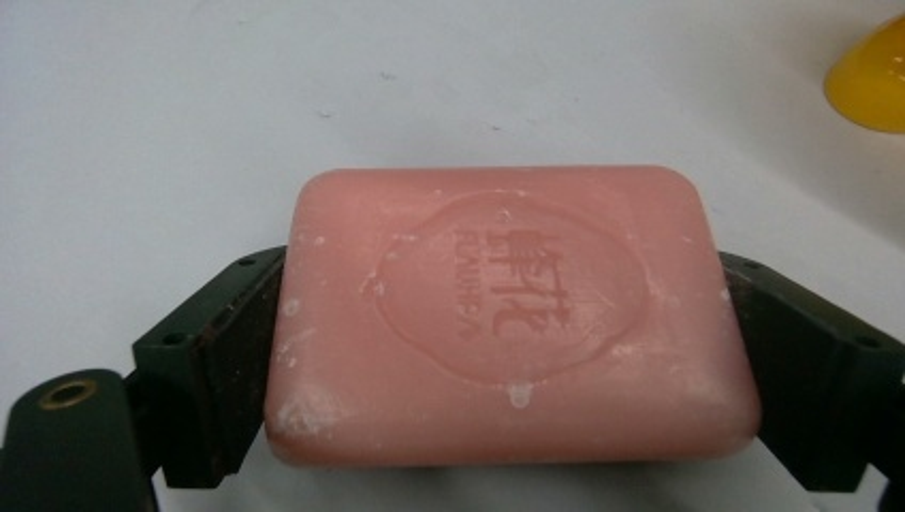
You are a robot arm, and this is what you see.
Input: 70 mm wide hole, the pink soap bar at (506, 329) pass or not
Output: yes
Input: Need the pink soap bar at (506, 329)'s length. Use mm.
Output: 70 mm
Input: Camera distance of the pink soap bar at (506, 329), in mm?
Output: 67 mm
